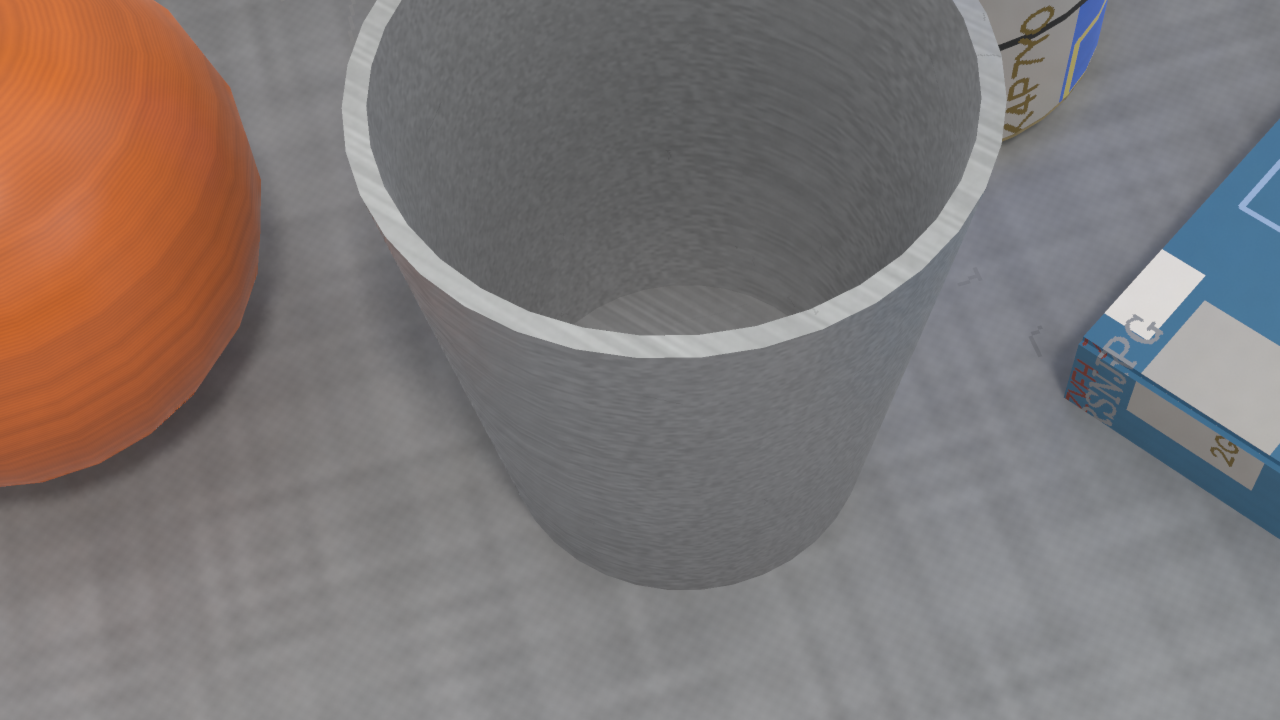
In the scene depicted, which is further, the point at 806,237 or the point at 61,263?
the point at 806,237

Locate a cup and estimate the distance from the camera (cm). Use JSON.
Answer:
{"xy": [676, 233], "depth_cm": 29.9}

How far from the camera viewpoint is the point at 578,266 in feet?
0.98

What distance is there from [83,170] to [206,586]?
71 millimetres

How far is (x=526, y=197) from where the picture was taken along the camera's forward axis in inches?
11.01

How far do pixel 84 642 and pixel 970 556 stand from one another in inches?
5.28

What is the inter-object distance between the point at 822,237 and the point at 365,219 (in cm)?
8.4

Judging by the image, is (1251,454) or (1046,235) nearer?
(1251,454)

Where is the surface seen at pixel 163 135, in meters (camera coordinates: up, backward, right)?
(0.031, -0.257, -0.065)

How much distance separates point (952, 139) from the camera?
0.782ft

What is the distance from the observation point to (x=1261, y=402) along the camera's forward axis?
277 mm

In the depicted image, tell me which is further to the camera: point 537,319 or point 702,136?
point 702,136

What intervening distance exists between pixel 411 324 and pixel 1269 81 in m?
0.16

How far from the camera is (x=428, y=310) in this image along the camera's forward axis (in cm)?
23.0

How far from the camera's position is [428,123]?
0.824ft

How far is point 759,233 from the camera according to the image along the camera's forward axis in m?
0.29

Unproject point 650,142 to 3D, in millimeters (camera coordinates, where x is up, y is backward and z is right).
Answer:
(33, -285, 2)

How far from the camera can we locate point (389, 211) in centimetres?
22.0
